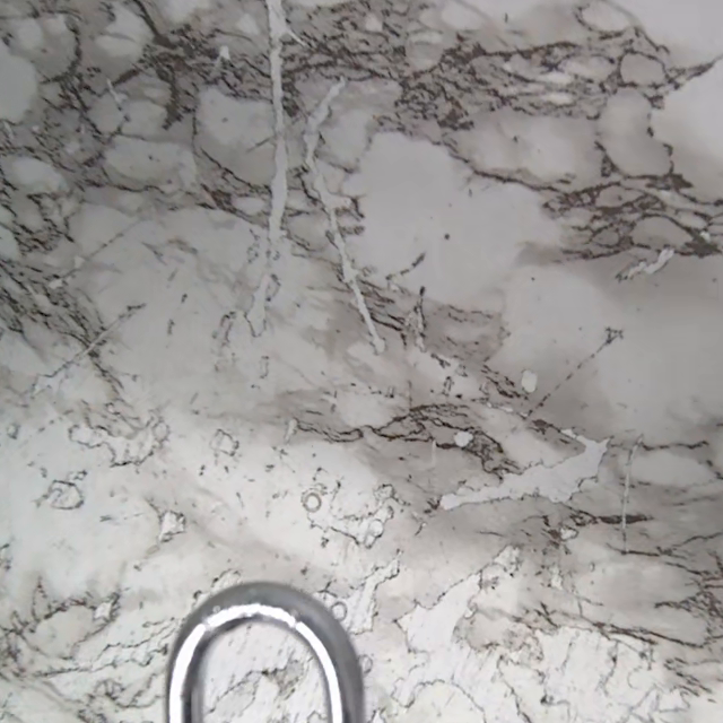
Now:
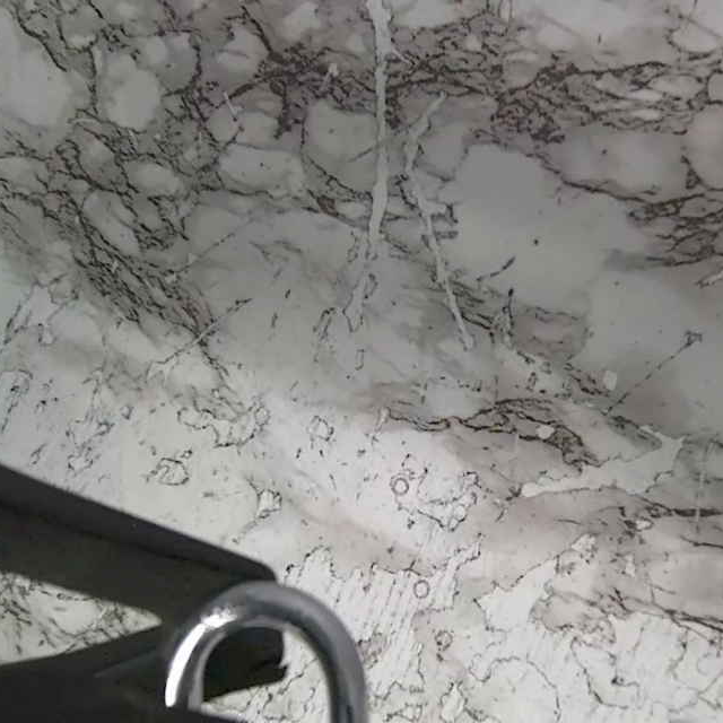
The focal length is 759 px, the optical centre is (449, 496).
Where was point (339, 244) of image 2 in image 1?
[238, 243]
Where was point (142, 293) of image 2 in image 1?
[25, 300]
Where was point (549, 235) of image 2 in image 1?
[460, 229]
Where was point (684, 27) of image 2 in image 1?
[593, 5]
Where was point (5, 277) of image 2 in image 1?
out of view
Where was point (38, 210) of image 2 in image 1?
out of view
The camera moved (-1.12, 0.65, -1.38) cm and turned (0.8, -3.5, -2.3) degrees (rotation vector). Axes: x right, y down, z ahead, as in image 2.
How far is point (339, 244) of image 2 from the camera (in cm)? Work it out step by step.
In image 1: (238, 243)
Lens distortion: small, but non-square pixels can throw off triangulation
Depth by eye ≈ 25.1 cm
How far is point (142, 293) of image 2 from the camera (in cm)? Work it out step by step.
In image 1: (25, 300)
Lens distortion: small, but non-square pixels can throw off triangulation
Depth by eye ≈ 27.0 cm
